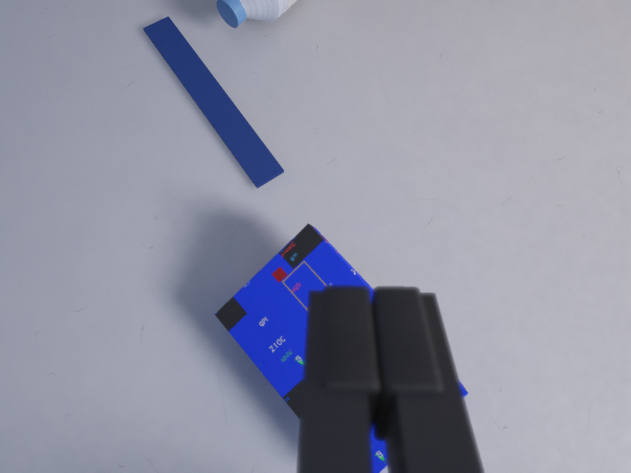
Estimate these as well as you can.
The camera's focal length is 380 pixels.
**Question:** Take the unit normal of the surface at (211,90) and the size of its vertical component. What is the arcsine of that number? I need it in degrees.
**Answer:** 90 degrees

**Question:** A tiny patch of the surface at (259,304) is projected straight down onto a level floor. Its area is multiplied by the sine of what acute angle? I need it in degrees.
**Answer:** 73 degrees

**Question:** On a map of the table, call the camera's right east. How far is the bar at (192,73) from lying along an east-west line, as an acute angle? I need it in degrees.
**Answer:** 55 degrees

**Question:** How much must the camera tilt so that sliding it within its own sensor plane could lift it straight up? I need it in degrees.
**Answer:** 72 degrees

